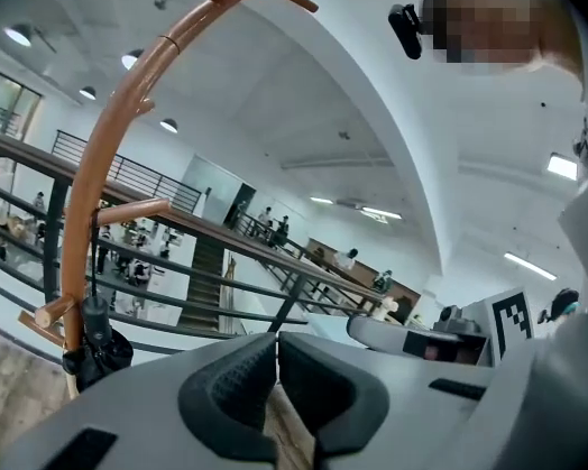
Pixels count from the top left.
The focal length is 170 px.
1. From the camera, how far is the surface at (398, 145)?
123.1cm
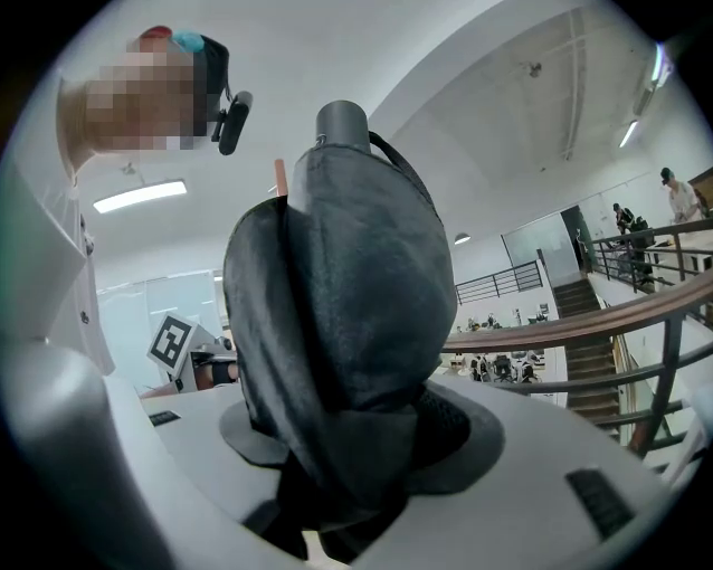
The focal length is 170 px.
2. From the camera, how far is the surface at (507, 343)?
45.6cm
